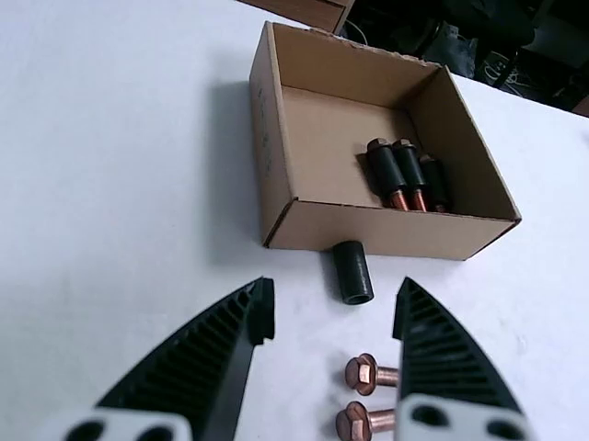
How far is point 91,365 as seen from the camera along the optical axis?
0.178 metres

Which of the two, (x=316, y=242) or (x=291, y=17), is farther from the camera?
(x=291, y=17)

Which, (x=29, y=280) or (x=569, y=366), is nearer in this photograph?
(x=29, y=280)

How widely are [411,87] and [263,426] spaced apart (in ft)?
0.881

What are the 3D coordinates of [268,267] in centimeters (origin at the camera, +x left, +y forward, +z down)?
(1.1, 23.0, 2.9)

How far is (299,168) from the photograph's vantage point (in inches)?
10.81

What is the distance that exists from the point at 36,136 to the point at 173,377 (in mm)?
188

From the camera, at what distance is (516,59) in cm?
143.4

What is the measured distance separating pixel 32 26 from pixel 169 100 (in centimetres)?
9.3

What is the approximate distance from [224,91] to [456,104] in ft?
0.550

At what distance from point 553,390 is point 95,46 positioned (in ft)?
1.176

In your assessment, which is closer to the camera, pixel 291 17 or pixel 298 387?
pixel 298 387

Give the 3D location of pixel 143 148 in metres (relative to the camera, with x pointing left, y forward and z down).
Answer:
(0.084, 0.242, -0.039)

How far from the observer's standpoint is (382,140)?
29.3 centimetres

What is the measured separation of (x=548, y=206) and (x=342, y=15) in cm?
81.3

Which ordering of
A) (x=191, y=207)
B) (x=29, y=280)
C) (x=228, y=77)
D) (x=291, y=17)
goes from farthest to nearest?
(x=291, y=17), (x=228, y=77), (x=191, y=207), (x=29, y=280)

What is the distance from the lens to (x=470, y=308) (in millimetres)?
267

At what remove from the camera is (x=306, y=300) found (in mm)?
229

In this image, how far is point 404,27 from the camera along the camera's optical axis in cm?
162.3

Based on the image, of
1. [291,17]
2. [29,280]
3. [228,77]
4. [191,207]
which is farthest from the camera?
[291,17]

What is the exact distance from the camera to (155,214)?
0.223 m

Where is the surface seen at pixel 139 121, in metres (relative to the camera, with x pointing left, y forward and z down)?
(0.089, 0.250, -0.056)

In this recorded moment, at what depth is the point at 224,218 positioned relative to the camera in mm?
237
